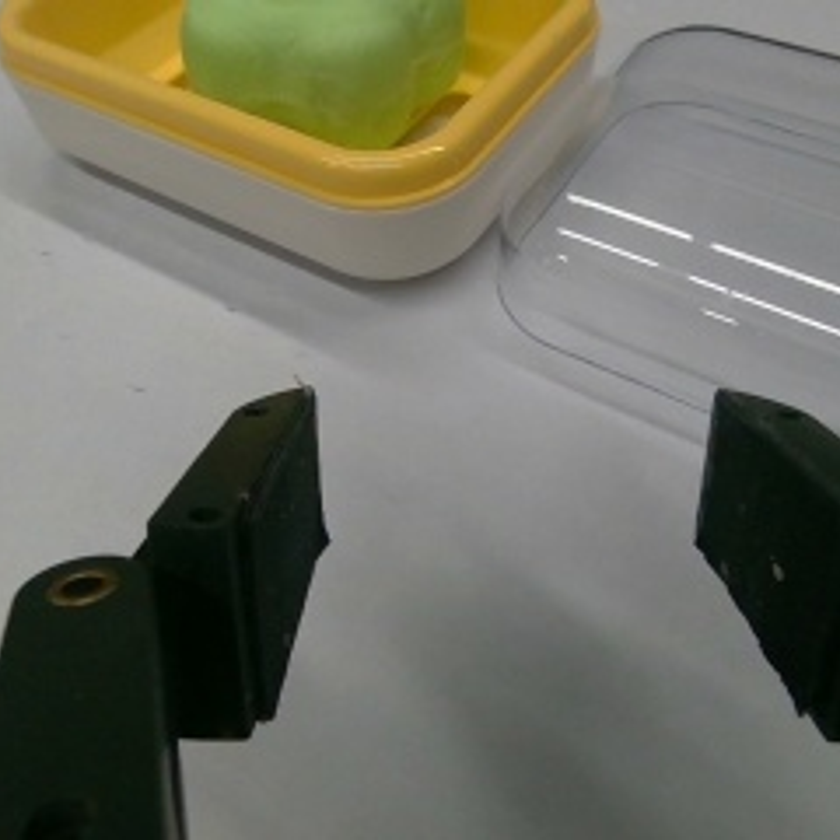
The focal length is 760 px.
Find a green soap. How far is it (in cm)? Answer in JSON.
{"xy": [330, 64], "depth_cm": 15.6}
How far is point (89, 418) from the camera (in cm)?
15.7
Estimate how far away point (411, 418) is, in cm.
15.3
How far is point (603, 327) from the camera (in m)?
0.163
